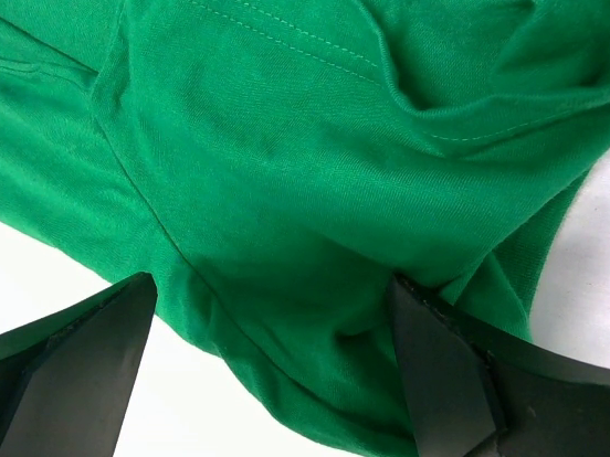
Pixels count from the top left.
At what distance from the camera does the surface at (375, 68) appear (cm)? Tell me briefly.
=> About 13.0 cm.
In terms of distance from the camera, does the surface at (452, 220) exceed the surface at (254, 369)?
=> no
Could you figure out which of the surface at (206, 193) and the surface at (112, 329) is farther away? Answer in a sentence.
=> The surface at (206, 193) is more distant.
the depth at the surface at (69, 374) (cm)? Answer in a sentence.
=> The surface at (69, 374) sits about 9.0 cm away.
